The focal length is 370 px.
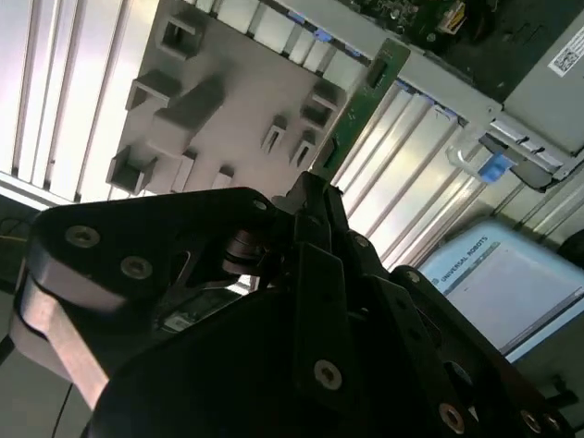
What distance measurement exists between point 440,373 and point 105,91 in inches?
17.08

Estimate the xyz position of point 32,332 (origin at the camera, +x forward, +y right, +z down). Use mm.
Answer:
(80, -57, 25)

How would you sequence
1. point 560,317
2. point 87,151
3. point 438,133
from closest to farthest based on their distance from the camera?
point 438,133 < point 87,151 < point 560,317

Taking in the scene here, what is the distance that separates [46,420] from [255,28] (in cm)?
187.0

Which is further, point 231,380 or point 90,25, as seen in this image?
point 90,25

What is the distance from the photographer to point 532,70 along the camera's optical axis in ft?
0.714

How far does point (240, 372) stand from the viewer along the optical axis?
6.6cm

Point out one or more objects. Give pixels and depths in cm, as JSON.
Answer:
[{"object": "slatted table", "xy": [39, 90], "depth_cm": 40.0}]

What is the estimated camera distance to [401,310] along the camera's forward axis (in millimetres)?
93

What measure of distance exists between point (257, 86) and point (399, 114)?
0.155 meters

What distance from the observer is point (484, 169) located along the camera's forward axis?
0.258 meters

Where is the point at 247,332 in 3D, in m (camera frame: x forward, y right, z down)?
(0.075, -0.009, 0.023)

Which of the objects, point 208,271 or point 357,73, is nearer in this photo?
point 208,271

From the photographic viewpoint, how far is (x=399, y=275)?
123mm

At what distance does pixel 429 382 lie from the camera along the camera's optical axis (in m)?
0.073

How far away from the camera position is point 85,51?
14.79 inches

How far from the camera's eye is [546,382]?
1.927m

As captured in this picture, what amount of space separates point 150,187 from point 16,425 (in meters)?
1.641
